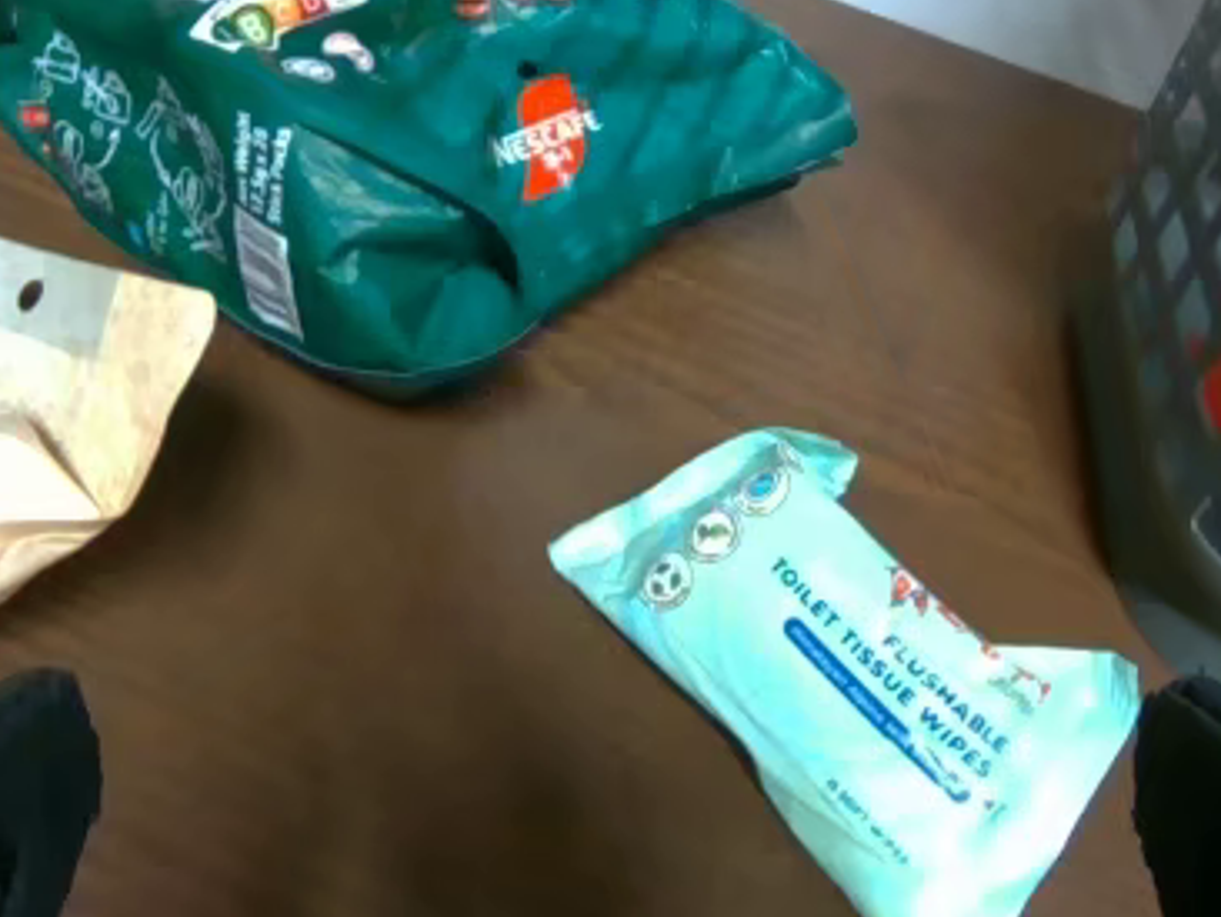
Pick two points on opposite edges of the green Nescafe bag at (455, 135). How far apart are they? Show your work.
Real size ≈ 22.9 cm
Endpoints: (79, 205), (817, 68)
Apparent size = √((817 − 79)² + (205 − 68)²) = 751 px
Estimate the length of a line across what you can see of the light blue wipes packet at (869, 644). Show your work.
Real size ≈ 11.5 cm
Endpoints: (704, 455), (1053, 855)
Apparent size = √((1053 − 704)² + (855 − 455)²) = 531 px
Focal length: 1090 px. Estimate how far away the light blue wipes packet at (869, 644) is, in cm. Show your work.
Depth = focal length × real size ÷ apparent size = 1090 × 11.5 ÷ 531 = 23.6 cm
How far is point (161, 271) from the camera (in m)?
0.309
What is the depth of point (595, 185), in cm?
32.8
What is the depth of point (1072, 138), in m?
0.545
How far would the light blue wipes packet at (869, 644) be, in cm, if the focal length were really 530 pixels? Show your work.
Depth = focal length × real size ÷ apparent size = 530 × 11.5 ÷ 531 = 11.5 cm
